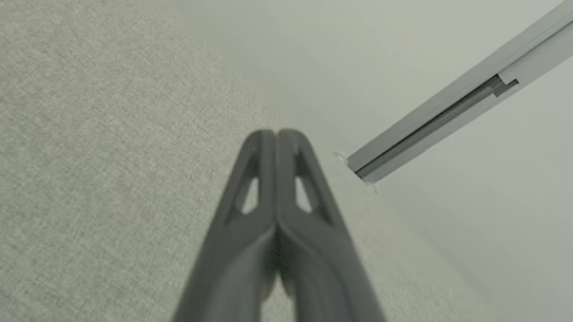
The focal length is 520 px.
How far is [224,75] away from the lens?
1.321 feet

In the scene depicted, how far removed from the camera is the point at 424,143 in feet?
2.588

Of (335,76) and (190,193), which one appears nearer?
(190,193)

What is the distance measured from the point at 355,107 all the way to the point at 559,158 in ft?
1.026

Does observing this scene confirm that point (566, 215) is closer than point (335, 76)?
No

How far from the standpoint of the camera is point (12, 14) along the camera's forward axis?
0.876 ft

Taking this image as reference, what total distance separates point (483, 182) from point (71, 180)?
0.703 metres

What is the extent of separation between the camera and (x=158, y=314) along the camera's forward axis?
0.748 feet

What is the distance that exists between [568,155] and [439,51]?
0.256 metres

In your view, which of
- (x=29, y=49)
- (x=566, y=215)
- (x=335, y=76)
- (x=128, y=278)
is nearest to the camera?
(x=128, y=278)

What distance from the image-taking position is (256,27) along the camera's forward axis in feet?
2.373

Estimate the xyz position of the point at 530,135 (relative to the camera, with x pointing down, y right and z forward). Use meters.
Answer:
(-0.037, 0.355, 0.756)

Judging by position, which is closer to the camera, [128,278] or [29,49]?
[128,278]

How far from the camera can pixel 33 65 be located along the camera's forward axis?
0.257 meters

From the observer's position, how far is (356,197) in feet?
1.477

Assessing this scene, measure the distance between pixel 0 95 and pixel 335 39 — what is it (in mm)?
542

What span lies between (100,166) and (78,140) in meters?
0.016

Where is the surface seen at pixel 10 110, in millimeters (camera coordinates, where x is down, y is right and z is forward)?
(-23, -124, 231)

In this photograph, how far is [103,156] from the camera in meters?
0.255

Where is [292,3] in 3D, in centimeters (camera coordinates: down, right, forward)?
(-21.5, 0.8, 69.7)

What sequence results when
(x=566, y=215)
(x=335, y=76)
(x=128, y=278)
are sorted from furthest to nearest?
(x=566, y=215), (x=335, y=76), (x=128, y=278)

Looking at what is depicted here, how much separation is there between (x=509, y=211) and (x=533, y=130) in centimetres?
14.8

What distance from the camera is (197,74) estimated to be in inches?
14.65
